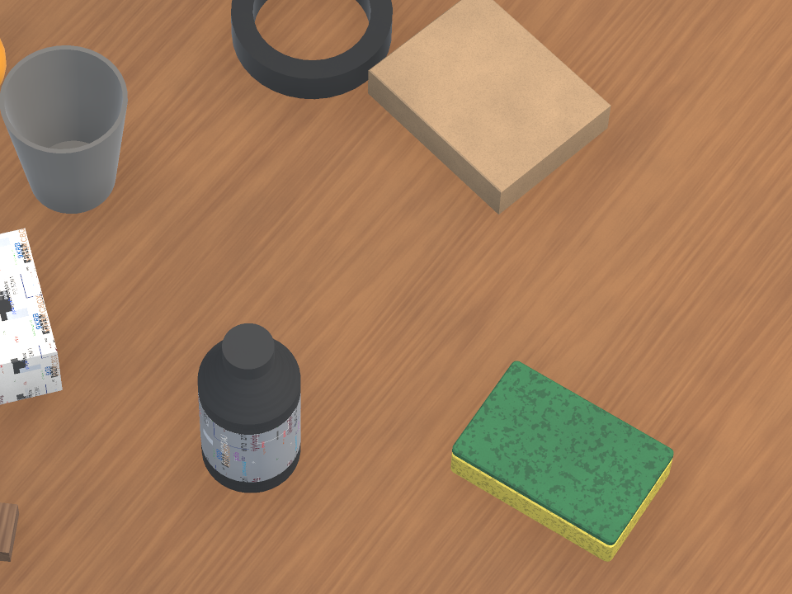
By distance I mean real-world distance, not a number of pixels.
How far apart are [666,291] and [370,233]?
7.43 inches

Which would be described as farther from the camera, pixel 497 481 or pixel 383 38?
pixel 383 38

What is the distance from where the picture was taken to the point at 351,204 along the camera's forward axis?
208.7 cm

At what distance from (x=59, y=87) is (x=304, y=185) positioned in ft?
0.547

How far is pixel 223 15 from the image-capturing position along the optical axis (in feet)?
7.068

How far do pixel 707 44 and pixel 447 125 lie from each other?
193 millimetres

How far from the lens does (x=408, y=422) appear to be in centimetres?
201.2

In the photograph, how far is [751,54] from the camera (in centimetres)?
215.0

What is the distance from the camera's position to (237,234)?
6.804 feet

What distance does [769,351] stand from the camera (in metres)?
2.043

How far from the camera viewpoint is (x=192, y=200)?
6.842ft

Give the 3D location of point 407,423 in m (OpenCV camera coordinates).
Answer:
(0.007, 0.077, 2.012)

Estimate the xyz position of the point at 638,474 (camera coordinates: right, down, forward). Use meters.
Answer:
(0.145, 0.106, 1.966)

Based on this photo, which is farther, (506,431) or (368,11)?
(368,11)

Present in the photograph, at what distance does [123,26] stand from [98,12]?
20 mm

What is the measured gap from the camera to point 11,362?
1969 mm

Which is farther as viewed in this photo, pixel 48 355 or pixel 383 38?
pixel 383 38
